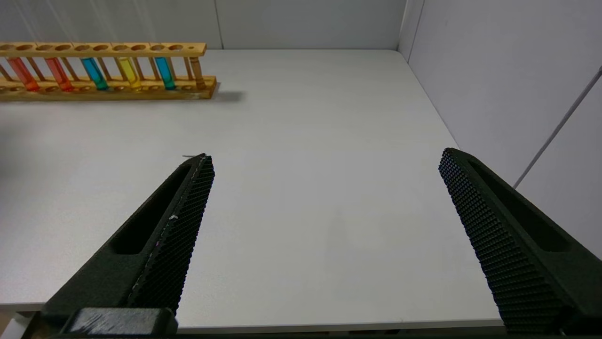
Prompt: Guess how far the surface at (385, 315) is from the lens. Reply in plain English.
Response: I'd say 26.7 centimeters.

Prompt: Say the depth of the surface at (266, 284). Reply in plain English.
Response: Somewhere near 26.9 centimeters.

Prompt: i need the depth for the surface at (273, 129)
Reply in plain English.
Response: 50.2 centimeters from the camera.

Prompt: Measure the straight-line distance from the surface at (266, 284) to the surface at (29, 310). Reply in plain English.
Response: About 17.9 centimeters, straight-line.

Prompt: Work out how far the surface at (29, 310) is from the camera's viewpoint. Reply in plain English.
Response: It's 23.0 centimeters away.

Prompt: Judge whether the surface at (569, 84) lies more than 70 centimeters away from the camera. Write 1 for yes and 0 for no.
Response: 0

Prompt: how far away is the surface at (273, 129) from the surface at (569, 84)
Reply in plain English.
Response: Best guess: 37.5 centimeters.

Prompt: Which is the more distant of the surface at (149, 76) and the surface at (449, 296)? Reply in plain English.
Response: My answer is the surface at (149, 76).

